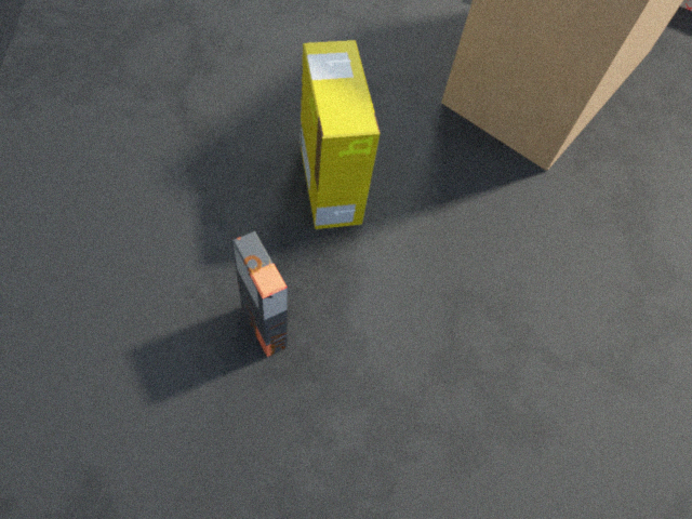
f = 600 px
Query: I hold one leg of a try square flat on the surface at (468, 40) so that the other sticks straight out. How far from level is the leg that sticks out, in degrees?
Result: 0 deg.
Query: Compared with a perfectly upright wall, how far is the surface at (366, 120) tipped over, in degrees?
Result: 90 deg.
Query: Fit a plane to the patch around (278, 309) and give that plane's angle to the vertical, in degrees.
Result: 0 deg.
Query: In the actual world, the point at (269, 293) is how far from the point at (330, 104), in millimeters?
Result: 86 mm.
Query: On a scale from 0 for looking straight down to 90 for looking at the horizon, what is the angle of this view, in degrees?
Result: 30 deg.
